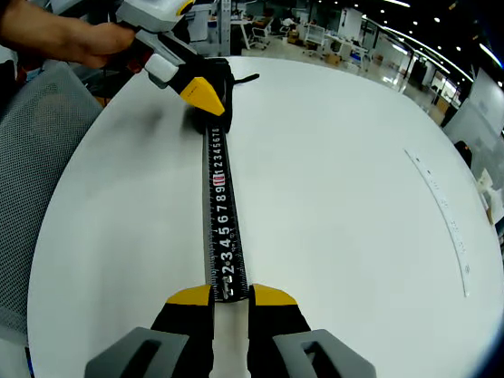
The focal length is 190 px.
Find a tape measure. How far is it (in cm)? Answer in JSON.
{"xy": [228, 282], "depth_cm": 11.1}
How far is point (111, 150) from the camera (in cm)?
21.4
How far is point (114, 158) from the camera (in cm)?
20.5
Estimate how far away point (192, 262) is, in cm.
13.9
